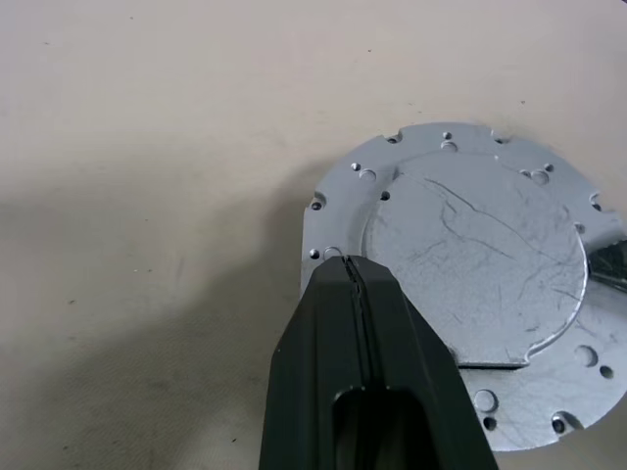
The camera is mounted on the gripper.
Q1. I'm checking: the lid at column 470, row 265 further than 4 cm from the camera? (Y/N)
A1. Y

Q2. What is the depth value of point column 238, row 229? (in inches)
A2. 5.2 in

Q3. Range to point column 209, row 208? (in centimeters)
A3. 13.3 cm

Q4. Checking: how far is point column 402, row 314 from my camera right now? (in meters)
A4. 0.067 m

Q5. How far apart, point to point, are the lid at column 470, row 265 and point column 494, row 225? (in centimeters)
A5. 1.4 cm

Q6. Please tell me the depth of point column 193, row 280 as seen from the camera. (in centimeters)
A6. 11.8 cm

